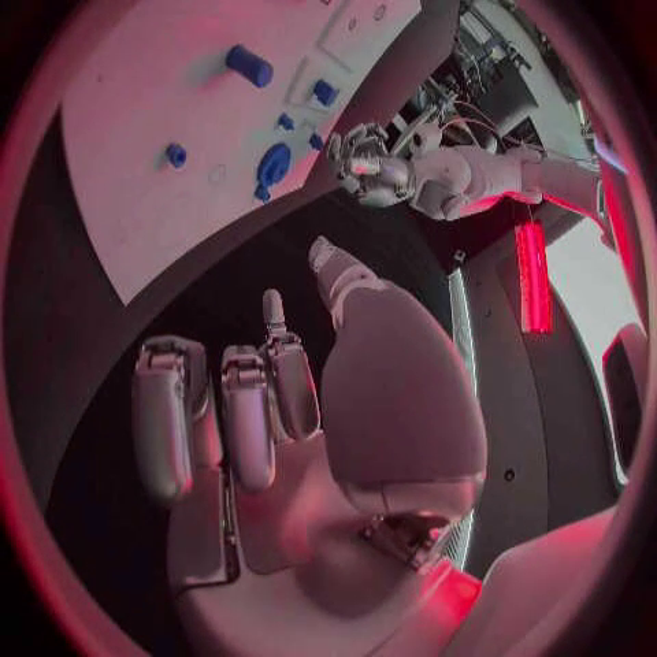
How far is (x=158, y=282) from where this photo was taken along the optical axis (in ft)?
0.622

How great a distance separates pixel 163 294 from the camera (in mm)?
216

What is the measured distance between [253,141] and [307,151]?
151 mm

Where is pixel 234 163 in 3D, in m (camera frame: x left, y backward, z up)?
(0.103, -0.170, 0.154)

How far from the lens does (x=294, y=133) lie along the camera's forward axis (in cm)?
21.4

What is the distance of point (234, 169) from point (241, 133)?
0.135 feet

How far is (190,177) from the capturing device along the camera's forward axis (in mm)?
129

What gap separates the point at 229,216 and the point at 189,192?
10.2cm

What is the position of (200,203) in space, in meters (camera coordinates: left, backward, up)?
(0.142, -0.169, 0.116)

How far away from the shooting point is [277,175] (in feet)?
0.775

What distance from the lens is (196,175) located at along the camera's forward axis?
0.135 m

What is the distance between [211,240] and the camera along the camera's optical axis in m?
0.249

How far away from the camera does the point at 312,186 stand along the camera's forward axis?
455 millimetres

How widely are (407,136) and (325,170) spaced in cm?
129.6

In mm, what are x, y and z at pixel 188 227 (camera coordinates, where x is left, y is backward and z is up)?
(163, -177, 97)

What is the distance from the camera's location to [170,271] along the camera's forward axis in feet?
0.667
